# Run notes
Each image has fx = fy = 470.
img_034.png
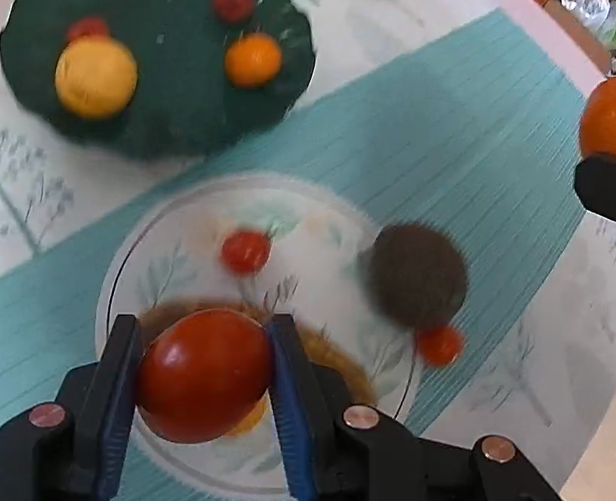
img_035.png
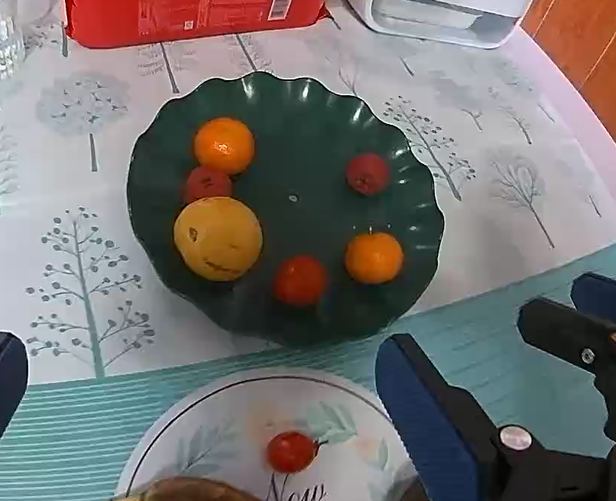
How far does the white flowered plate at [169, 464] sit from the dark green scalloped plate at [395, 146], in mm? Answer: Around 302mm.
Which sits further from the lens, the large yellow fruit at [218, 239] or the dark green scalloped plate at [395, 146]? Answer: I think the dark green scalloped plate.
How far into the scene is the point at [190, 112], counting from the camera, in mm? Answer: The depth is 353mm.
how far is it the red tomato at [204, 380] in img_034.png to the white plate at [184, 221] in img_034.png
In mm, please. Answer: Around 195mm.
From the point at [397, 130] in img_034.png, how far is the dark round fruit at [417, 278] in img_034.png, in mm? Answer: That's roughly 155mm.
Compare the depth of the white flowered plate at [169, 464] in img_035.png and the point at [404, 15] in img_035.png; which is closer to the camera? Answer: The white flowered plate at [169, 464] in img_035.png sits closer.
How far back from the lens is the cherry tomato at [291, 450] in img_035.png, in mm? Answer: Its depth is about 252mm.
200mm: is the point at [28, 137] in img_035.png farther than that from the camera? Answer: yes
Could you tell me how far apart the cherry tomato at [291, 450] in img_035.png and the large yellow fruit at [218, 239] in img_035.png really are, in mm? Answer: I'd say 133mm.
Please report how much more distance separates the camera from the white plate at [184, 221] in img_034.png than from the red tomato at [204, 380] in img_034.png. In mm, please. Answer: by 181mm
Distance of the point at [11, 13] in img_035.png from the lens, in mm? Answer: Looks like 322mm.
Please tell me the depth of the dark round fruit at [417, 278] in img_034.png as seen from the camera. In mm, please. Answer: Close to 254mm.
